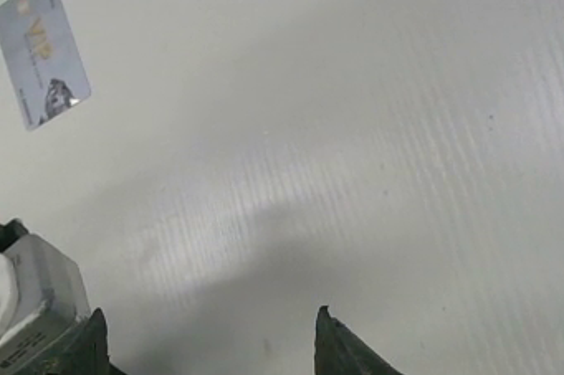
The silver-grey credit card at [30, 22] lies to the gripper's left.
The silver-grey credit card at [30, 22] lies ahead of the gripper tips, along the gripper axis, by 0.287 metres.
